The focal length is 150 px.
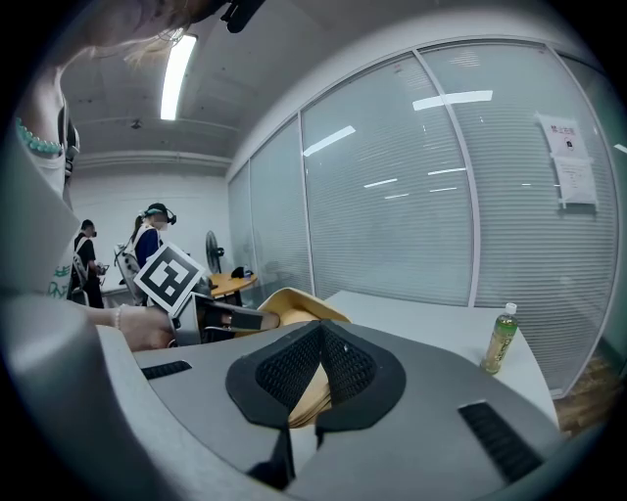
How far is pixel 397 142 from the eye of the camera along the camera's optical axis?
2.206 ft

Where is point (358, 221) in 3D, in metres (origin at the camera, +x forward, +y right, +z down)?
(0.907, 0.247, -0.175)

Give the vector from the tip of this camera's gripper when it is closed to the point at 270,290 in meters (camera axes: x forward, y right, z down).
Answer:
(1.645, -0.584, 0.452)

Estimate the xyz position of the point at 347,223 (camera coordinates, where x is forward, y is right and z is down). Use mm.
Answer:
(959, 188, -170)

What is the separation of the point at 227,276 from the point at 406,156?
2.14 meters

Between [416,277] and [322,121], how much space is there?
1.30 meters

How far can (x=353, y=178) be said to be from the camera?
0.89 metres

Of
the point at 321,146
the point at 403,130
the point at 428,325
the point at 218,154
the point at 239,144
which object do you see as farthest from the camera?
the point at 218,154

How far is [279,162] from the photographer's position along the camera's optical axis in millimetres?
1355

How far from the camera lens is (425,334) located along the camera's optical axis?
1.486 feet

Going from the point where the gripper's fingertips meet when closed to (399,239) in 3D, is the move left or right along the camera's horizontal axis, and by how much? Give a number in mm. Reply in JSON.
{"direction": "right", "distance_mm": 448}

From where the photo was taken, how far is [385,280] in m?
0.83

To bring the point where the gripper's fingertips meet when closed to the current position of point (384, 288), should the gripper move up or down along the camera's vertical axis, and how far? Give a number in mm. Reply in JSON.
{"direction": "down", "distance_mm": 181}

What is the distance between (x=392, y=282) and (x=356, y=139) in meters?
0.93

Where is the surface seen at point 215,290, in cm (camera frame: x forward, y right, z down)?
(122.4, -99.0, 39.0)

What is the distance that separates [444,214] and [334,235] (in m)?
0.68

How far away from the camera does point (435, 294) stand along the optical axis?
2.117ft

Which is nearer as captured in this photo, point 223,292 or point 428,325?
point 428,325

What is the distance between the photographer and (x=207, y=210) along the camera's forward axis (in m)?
2.36

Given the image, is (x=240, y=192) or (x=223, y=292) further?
(x=240, y=192)

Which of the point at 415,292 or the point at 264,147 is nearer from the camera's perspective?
the point at 415,292

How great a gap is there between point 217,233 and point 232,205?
0.62 m

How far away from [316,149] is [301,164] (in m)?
0.19

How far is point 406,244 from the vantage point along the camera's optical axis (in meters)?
0.73

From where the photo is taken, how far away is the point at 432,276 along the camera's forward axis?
65.4 cm

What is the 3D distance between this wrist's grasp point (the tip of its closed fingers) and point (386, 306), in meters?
0.77

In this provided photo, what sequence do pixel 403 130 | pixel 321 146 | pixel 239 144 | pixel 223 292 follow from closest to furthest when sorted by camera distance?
pixel 403 130 < pixel 321 146 < pixel 223 292 < pixel 239 144
